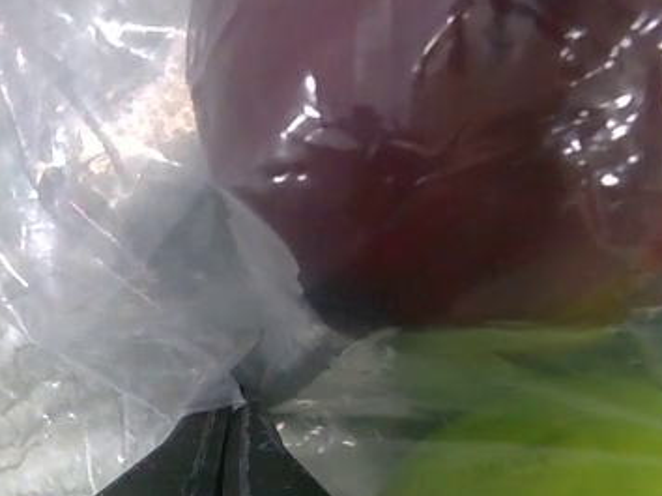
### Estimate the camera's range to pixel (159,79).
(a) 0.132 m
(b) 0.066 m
a

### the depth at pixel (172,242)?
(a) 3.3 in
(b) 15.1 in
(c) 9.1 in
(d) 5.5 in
d

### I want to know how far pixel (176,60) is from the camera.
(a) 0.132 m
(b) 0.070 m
a

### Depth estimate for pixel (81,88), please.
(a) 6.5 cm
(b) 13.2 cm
b

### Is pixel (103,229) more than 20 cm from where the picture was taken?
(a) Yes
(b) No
b

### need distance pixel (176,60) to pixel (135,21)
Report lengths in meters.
0.010 m

